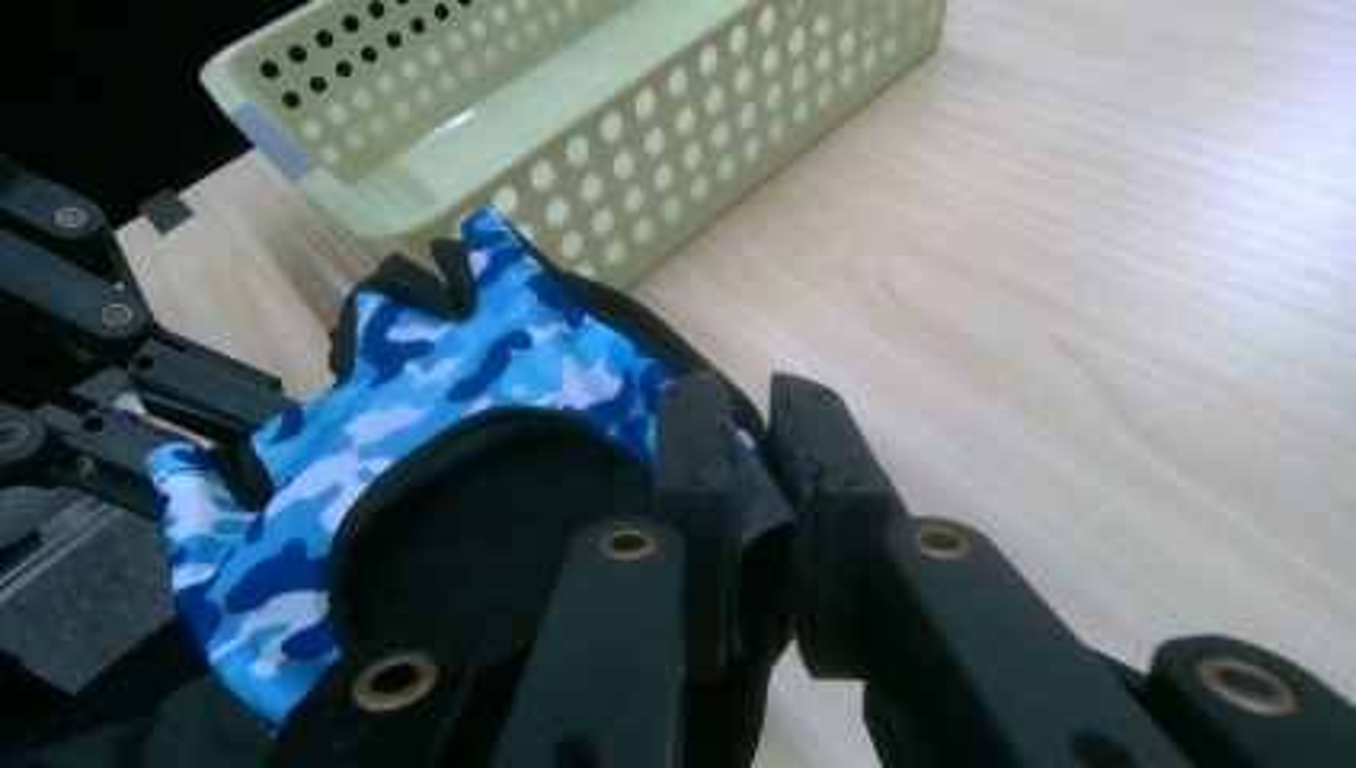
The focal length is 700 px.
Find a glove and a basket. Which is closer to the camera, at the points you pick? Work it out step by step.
Glove: pixel (388, 516), depth ~ 9.0 cm
Basket: pixel (599, 116), depth ~ 22.5 cm
Compare the depths: 9.0 < 22.5
Closer: glove
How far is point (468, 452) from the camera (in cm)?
9.5
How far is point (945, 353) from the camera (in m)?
0.233
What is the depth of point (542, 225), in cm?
23.3
